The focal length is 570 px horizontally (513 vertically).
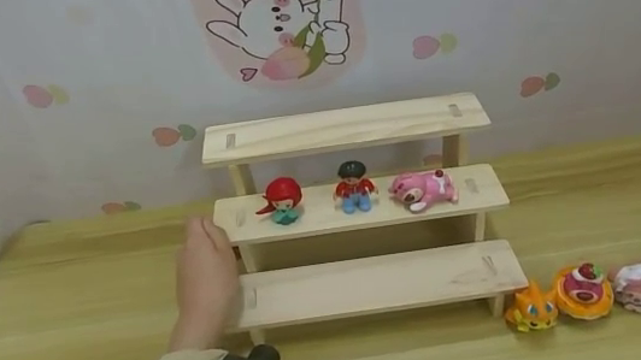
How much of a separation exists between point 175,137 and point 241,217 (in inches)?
6.34

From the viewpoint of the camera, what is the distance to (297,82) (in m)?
0.632

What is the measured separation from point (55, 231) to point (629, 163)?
2.410ft

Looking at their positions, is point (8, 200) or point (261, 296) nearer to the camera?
point (261, 296)

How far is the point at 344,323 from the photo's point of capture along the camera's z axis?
61.6 centimetres

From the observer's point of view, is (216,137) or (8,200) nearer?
(216,137)

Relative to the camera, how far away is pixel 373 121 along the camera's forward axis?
0.598m

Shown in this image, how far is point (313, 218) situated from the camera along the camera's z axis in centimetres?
58.7

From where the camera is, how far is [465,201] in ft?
1.870

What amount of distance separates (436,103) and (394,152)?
0.155 metres

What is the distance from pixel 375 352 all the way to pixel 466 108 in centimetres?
28.8

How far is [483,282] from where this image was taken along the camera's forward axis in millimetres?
564

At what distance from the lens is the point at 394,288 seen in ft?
1.872

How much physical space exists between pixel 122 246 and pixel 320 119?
12.33 inches

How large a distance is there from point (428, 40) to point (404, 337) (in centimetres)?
34.4

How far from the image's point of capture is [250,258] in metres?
0.598

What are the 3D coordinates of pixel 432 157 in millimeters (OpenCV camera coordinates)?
(151, -35, 762)

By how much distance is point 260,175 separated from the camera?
77.1 centimetres

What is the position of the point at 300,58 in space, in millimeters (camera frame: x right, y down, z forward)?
(-22, -148, 607)

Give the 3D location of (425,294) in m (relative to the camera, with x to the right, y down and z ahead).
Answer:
(0.101, 0.120, 0.561)
